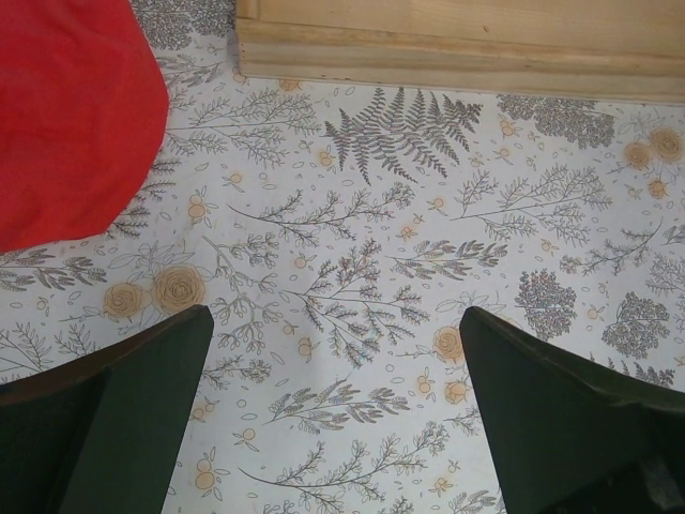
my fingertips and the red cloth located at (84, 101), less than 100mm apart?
no
